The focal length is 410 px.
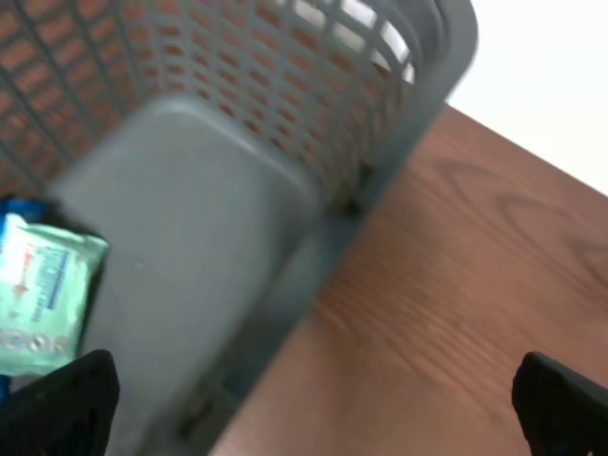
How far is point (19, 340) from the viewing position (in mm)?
322

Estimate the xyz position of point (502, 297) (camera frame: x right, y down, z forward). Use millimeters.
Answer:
(231, 80, 472)

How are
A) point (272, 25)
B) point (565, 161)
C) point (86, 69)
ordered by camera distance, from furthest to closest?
1. point (565, 161)
2. point (86, 69)
3. point (272, 25)

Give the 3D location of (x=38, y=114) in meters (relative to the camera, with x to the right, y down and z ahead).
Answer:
(-0.223, -0.095, 0.347)

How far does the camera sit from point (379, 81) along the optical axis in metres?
0.31

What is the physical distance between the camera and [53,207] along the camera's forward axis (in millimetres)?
403

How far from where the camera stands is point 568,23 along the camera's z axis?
1.342 ft

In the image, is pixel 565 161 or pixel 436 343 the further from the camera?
pixel 565 161

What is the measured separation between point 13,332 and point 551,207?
59.8 centimetres

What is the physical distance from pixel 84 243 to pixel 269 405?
0.23 meters

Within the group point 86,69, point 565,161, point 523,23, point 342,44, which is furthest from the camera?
point 565,161

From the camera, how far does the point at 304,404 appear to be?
401 mm

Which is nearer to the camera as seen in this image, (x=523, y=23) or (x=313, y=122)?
(x=313, y=122)

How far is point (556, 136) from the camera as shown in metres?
0.51

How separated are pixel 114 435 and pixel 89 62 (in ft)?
1.05

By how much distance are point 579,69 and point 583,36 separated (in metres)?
0.04

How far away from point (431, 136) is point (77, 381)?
530 mm

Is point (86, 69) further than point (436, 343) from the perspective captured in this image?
No

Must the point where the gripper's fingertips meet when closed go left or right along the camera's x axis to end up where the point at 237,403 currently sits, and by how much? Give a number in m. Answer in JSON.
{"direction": "left", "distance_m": 0.024}

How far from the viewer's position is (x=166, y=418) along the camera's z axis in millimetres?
354

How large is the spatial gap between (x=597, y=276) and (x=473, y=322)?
7.35 inches

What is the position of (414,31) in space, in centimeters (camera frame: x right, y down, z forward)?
(7.2, -12.8, 26.4)

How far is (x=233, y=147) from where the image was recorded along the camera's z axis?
468mm

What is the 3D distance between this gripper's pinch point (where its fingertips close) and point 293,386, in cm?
33.3

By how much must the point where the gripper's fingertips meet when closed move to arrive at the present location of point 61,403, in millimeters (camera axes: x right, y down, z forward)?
(-48, 0, -16)

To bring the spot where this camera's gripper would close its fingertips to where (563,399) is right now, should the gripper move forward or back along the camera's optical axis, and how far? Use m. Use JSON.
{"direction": "back", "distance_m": 0.018}

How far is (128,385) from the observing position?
0.36 meters
